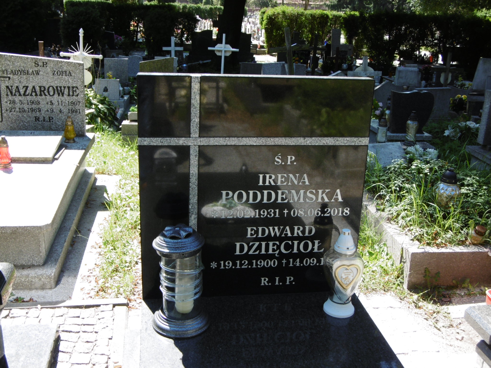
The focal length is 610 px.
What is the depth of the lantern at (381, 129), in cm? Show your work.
Endpoints: (382, 116), (381, 142)
Real span ≈ 22.3 cm
Apparent span = sqrt((382 - 381)^2 + (142 - 116)^2) = 26 px
Distance from the camera = focal length * real span / apparent span = 610 * 22.3 / 26 = 523.2 cm
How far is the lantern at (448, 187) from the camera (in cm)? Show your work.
Endpoints: (451, 168), (440, 205)
Real span ≈ 22.6 cm
Apparent span = sqrt((451 - 440)^2 + (205 - 168)^2) = 39 px
Distance from the camera = focal length * real span / apparent span = 610 * 22.6 / 39 = 353.5 cm
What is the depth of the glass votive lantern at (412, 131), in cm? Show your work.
Endpoints: (413, 110), (410, 146)
Real span ≈ 29.3 cm
Apparent span = sqrt((413 - 410)^2 + (146 - 110)^2) = 36 px
Distance from the camera = focal length * real span / apparent span = 610 * 29.3 / 36 = 496.5 cm
